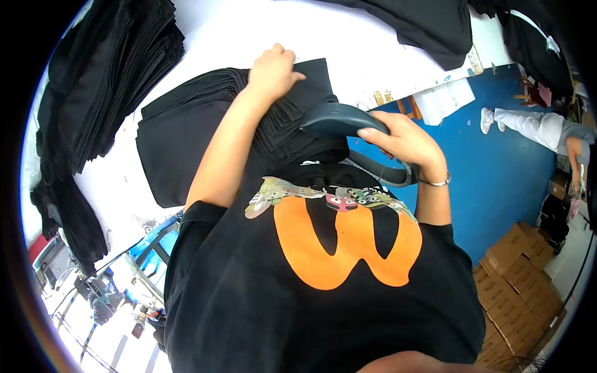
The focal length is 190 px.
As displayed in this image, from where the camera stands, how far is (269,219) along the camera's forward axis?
172mm

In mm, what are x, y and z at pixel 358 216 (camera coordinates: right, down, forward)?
(44, 29, 178)

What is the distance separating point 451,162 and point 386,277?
1684mm

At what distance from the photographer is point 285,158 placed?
1.152ft

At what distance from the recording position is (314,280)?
147 millimetres

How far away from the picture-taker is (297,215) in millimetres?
168

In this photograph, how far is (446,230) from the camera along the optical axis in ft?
0.92

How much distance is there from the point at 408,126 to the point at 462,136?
165.7 centimetres

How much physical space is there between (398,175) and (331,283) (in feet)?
1.11

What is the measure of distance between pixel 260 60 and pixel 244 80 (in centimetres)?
5.0

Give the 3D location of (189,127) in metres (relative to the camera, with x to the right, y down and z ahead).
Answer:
(-0.269, -0.131, 0.338)

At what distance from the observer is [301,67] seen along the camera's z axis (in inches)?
13.52

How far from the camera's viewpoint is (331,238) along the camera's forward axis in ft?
0.53

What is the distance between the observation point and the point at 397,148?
0.854ft

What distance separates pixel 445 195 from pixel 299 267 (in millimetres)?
268

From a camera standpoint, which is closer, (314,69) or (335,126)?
(335,126)

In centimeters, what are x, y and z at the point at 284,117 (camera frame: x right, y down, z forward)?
(-5.1, -12.5, 32.4)

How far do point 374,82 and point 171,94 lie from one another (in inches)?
19.06

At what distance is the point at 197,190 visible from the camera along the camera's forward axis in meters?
0.25
